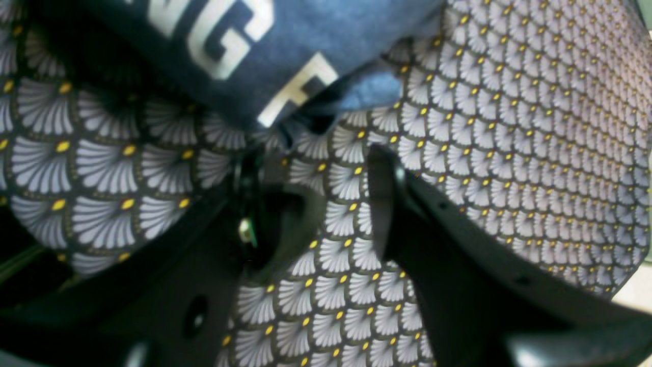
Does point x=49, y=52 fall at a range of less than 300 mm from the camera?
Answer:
yes
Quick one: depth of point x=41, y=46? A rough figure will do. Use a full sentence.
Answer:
Point x=41, y=46 has a depth from the camera of 131 mm.
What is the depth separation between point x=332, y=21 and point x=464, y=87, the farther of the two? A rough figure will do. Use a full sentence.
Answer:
Behind point x=332, y=21, at a greater camera distance, sits point x=464, y=87, by 139 mm.
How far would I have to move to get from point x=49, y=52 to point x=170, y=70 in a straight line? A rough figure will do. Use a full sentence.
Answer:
The Euclidean distance from point x=49, y=52 to point x=170, y=70 measures 75 mm.
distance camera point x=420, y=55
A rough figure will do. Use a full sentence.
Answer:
Point x=420, y=55 appears at a camera distance of 222 mm.
